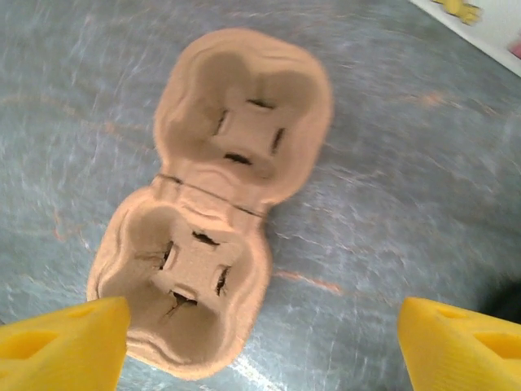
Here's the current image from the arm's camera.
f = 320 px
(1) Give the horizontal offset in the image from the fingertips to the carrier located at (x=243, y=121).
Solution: 16 mm to the left
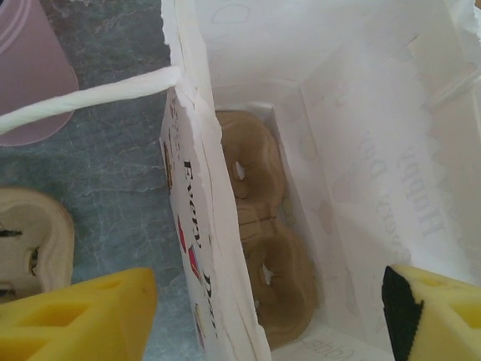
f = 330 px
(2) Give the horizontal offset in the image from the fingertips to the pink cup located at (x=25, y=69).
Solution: 156 mm to the left
